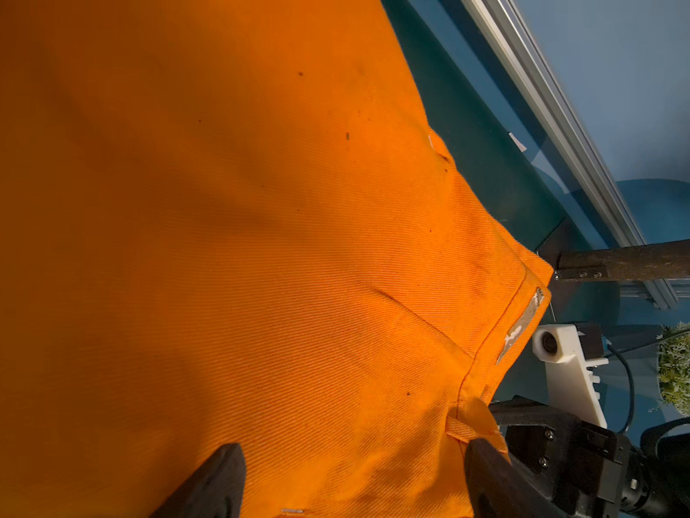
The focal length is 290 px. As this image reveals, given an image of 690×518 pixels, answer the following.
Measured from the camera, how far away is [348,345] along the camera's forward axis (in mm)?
141

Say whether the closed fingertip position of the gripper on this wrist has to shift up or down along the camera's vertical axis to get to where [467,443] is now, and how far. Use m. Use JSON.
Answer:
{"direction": "down", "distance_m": 0.056}

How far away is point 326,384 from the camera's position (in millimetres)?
133

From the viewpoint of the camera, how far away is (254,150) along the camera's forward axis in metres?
0.131

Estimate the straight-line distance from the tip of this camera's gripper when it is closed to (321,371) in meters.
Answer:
0.042

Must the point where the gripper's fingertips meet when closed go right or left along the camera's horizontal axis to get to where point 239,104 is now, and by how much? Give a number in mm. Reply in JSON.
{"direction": "left", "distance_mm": 50}

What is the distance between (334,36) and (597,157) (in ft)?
1.724

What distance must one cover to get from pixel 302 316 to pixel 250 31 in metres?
0.118

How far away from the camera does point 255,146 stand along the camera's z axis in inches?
5.14

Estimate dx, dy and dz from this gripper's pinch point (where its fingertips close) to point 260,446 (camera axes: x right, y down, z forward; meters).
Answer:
(-0.038, 0.017, 0.021)

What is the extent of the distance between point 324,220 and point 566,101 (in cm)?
46.1

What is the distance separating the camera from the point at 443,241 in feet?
0.568

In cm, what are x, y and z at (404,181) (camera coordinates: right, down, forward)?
(3.3, -4.0, 16.1)

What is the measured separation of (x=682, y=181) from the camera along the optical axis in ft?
1.463

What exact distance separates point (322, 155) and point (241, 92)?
0.136 feet

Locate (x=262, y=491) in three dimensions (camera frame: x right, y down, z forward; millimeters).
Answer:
(-32, 85, 114)

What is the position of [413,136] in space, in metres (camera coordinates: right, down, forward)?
(0.040, -0.066, 0.165)

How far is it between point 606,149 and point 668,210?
0.606 ft

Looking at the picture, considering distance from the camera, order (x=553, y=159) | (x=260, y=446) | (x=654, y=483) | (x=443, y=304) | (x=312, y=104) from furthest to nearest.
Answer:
(x=553, y=159) → (x=654, y=483) → (x=443, y=304) → (x=312, y=104) → (x=260, y=446)

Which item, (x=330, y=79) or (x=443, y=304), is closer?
(x=330, y=79)

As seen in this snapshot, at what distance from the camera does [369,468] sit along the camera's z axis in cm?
14.5

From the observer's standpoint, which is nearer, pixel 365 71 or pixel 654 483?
pixel 365 71

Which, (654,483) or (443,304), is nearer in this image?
(443,304)

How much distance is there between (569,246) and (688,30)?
0.326m

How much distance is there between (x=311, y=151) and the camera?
140 mm

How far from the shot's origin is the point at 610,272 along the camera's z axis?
0.455 metres

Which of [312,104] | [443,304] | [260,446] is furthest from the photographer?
[443,304]
